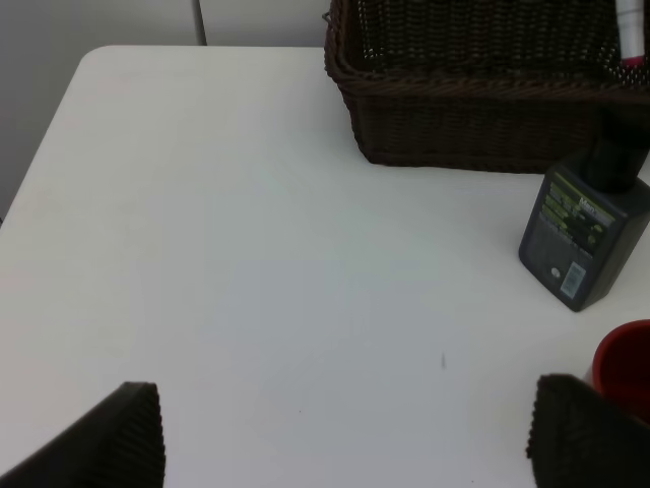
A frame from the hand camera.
(1) Would a small move of the gripper to the camera's right take it farther from the red round cup at (x=622, y=360)?
Solution: no
(2) As seen from the camera, a string stretched from the gripper to the bottle at (x=590, y=218) would run in which direction, right or left?
Solution: right
(3) If each half of the frame held a separate inventory, which half's inventory, right or left, would contain the deep dark brown wicker basket at (x=491, y=85)?
Solution: right
(4) If the robot kept only the right half of the image, would the bottle at (x=590, y=218) still be visible?
Solution: yes
(5) To approach the red round cup at (x=622, y=360) from its side facing away from the gripper, should you come in from the left or right, in the camera's view?
Solution: right
